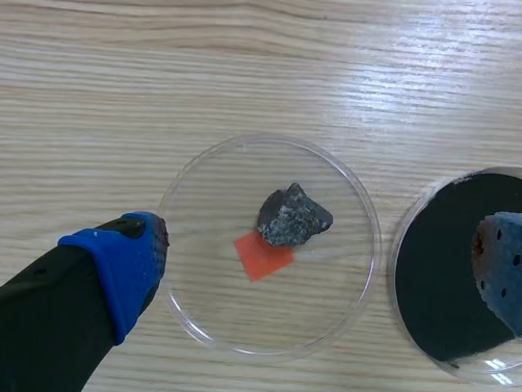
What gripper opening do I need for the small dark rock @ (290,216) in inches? 1.0
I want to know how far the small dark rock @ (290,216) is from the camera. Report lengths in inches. 6.4
